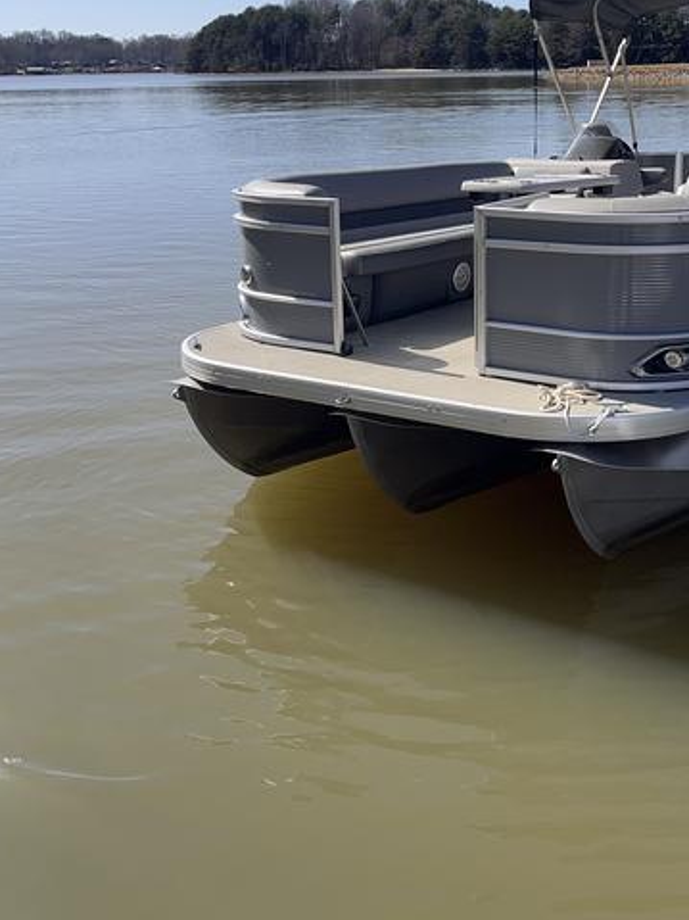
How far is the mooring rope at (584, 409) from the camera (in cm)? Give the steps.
Edge pixels: (542, 386), (615, 416)
True span ≈ 27.4 cm
Apparent span = √((615 − 542)² + (416 − 386)²) = 79 px
Focal length ≈ 1090 px
Distance from the camera = focal length × true span / apparent span = 1090 × 27.4 / 79 = 378.1 cm
